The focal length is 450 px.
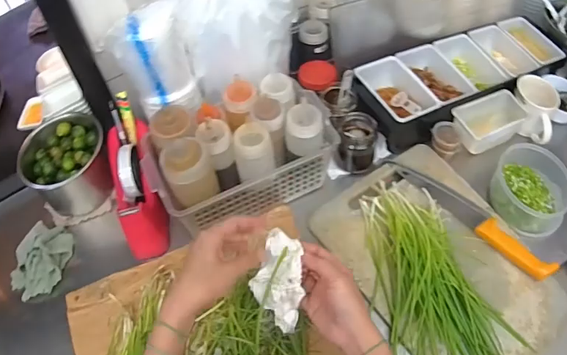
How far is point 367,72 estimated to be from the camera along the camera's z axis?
0.773 meters

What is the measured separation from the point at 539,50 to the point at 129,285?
0.884 meters

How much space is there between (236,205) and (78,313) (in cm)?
29.9

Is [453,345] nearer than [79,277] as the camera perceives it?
Yes

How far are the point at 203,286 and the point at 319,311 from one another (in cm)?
14.7

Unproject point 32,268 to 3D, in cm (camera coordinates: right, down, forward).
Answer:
(-40.6, 13.6, 63.6)

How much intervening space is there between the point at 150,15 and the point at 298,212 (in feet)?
1.206

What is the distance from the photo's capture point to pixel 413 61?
33.13 inches

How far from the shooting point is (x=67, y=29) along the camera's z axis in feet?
2.009

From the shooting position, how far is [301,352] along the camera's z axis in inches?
22.28

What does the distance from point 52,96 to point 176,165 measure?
35.9cm

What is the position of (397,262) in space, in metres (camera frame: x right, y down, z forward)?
(0.158, 0.115, 0.603)

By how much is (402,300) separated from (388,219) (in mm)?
122

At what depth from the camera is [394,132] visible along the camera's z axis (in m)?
0.739

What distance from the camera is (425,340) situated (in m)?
0.555

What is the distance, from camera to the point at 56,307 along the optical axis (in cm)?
63.4

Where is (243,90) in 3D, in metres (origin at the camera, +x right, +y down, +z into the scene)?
(-0.057, -0.126, 0.641)

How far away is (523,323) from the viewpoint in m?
0.564

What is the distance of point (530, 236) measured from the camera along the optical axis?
0.649 meters
